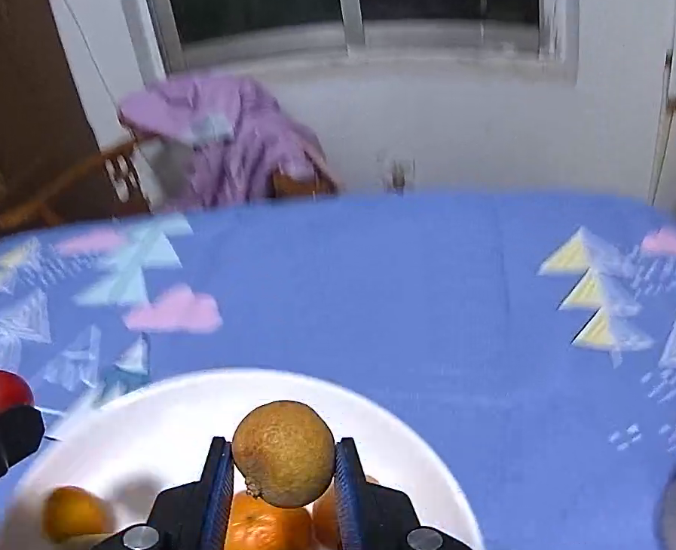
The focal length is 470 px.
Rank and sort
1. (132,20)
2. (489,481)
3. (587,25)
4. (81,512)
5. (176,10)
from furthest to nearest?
(176,10) → (132,20) → (587,25) → (489,481) → (81,512)

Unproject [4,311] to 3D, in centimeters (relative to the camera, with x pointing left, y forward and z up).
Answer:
(35.0, 39.8, -2.8)

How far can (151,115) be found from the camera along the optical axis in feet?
3.118

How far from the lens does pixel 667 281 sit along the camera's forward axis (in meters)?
0.332

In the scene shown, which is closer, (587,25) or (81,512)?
(81,512)

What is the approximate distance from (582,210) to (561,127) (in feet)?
2.842

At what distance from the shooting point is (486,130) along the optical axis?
1170 mm

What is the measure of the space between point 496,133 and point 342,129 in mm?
416

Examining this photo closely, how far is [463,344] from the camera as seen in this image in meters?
0.312

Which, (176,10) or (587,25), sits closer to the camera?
(587,25)

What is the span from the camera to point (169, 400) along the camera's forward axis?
10.10 inches

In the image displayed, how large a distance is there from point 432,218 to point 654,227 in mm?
235

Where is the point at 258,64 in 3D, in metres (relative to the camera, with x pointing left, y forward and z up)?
(0.205, 1.202, 0.597)

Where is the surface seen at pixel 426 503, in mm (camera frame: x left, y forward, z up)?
(-45, 200, -107)

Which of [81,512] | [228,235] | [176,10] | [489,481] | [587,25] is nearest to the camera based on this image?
[81,512]

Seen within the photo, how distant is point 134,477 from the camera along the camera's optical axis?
23.5 cm

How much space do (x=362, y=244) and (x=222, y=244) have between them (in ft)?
0.429

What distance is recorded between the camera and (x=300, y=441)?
11.2 centimetres

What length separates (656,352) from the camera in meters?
0.283

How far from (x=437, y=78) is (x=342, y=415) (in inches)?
42.45

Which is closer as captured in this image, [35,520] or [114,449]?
[35,520]

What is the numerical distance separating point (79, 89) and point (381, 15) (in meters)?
0.895

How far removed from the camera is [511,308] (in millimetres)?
334
